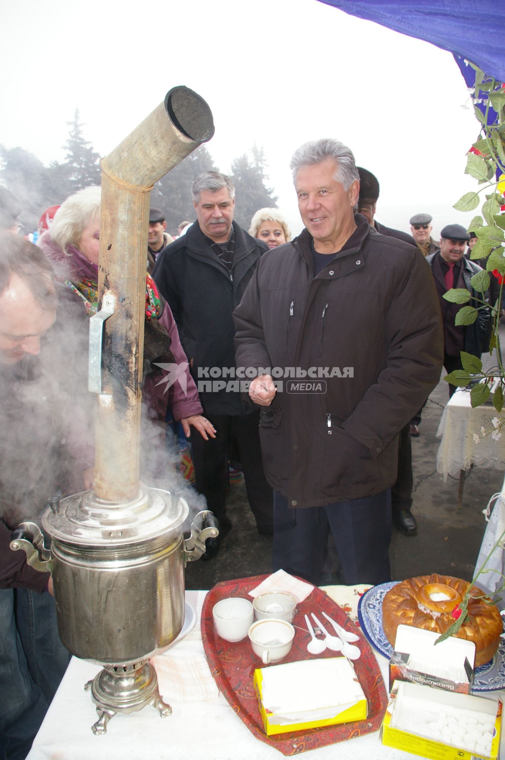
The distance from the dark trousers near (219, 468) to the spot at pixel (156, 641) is 1655 millimeters.
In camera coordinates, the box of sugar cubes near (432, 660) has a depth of 975 millimeters.
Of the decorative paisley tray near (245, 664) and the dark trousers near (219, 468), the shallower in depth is the decorative paisley tray.
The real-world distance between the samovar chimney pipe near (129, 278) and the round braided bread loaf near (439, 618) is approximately 812 millimeters.
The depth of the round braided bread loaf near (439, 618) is 1093 millimeters.
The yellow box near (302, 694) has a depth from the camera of 980 millimeters.
